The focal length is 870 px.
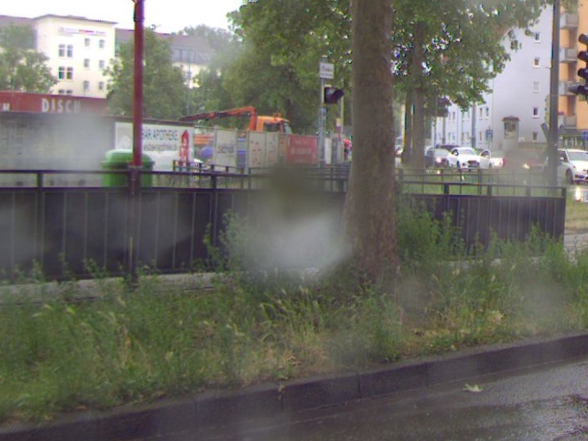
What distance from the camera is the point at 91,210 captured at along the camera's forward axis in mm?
7691

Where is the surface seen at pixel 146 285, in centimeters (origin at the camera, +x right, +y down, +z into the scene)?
(-106, 45, 699)

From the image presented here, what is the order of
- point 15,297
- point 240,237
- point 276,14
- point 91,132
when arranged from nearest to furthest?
point 15,297 < point 240,237 < point 91,132 < point 276,14

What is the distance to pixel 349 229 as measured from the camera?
7054 millimetres

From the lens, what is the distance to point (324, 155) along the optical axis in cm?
703

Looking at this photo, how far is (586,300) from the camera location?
291 inches

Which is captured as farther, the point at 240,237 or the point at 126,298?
the point at 126,298

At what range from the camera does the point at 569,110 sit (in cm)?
6943

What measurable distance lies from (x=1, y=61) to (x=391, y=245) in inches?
2140

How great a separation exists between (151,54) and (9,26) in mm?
9292

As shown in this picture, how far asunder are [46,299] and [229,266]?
59.2 inches

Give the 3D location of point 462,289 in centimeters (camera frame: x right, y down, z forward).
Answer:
(137, 55, 704)

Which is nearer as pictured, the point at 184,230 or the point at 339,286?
the point at 339,286

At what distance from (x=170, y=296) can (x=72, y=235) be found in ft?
3.47

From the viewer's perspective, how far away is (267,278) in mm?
6776

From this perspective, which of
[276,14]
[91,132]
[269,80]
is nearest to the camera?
[91,132]

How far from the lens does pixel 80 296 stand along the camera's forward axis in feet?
21.0

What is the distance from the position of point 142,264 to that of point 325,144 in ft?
6.27

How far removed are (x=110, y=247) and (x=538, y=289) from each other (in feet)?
12.0

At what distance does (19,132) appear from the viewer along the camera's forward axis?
749 inches

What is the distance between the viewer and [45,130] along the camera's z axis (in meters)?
19.5

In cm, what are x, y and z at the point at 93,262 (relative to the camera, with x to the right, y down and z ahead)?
(-130, 26, 634)

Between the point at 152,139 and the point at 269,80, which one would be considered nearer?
the point at 152,139
